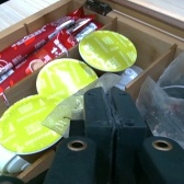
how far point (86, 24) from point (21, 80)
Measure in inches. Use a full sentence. The vector from point (86, 24) to point (21, 80) has a length of 3.7 in.
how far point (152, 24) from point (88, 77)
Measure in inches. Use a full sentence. The vector from point (152, 24) to point (88, 77) has a length of 3.2 in.
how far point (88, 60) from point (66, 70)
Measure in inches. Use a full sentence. The vector from point (88, 60) to point (66, 70) has a length of 0.8 in.
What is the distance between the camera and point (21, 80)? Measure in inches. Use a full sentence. Point (21, 80) is at a depth of 8.0 in.
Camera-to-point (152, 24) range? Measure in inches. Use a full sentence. The distance between the camera and point (152, 24) comes out to 8.9 in.
